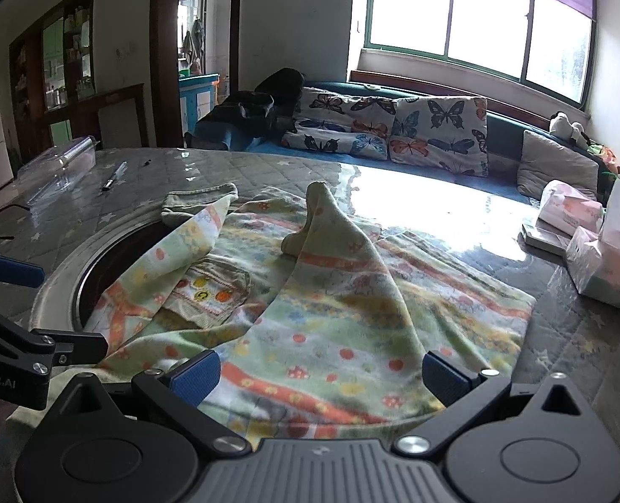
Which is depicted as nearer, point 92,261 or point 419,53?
point 92,261

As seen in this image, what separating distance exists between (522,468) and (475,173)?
1.84 meters

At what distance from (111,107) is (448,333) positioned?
3198 millimetres

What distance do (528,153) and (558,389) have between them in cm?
200.6

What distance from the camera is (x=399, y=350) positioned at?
8.24 inches

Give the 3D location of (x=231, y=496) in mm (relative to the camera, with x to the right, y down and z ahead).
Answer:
(-13, 39, 38)

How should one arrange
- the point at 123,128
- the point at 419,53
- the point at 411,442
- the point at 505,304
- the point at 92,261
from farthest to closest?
the point at 123,128
the point at 419,53
the point at 92,261
the point at 505,304
the point at 411,442

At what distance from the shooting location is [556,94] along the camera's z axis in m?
1.84

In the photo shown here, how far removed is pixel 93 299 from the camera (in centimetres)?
25.9

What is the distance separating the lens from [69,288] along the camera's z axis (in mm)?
269

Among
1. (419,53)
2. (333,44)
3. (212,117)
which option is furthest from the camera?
(419,53)

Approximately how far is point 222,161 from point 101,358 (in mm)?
468

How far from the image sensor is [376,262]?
0.26 meters

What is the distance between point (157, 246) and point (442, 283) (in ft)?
0.86

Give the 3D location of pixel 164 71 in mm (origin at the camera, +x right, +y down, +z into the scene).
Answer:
(-1240, -1562, 2157)

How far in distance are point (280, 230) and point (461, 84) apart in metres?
2.49

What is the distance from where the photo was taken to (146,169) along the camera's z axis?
0.54m

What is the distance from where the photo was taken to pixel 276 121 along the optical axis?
1674 millimetres

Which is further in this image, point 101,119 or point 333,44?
point 101,119

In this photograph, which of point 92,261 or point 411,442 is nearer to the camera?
point 411,442

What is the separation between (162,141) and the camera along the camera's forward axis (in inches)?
98.36

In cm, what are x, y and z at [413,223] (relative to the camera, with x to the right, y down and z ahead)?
(13.3, -3.7, 39.0)

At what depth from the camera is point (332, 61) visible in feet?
5.88
